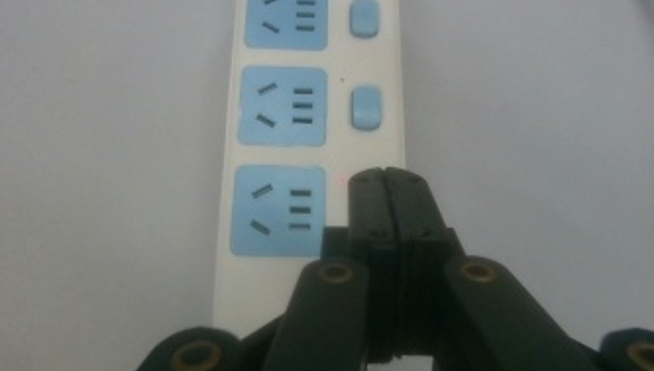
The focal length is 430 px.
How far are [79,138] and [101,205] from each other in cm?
3.3

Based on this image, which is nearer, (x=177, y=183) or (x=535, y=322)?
(x=535, y=322)

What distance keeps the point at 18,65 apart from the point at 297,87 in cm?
13.4

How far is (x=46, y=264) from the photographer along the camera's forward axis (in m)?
0.18

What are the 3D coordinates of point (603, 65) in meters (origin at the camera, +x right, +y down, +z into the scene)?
(0.146, -0.063, 0.216)

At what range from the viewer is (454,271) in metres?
0.07

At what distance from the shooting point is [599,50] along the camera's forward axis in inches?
8.57

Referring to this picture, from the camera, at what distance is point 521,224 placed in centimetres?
19.3

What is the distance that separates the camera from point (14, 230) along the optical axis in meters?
0.18

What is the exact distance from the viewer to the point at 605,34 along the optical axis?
0.22 meters

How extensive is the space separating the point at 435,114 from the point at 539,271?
3.39 inches

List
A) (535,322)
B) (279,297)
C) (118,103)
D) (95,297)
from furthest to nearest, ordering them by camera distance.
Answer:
(118,103)
(95,297)
(279,297)
(535,322)

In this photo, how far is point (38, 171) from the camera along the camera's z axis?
0.19 m

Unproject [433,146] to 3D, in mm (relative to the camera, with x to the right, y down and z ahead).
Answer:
(50, -19, 200)

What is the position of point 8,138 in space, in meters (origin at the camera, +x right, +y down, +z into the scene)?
(-0.139, -0.021, 0.190)

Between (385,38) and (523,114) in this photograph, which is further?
(523,114)

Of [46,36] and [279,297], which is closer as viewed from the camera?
[279,297]

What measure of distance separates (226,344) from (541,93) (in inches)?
8.04

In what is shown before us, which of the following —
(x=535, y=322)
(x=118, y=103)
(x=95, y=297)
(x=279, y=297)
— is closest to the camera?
(x=535, y=322)

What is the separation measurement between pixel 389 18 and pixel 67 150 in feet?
0.50

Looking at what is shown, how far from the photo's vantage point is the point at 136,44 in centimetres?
20.4

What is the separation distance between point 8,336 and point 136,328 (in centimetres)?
4.8

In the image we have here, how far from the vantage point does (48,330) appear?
0.17 metres
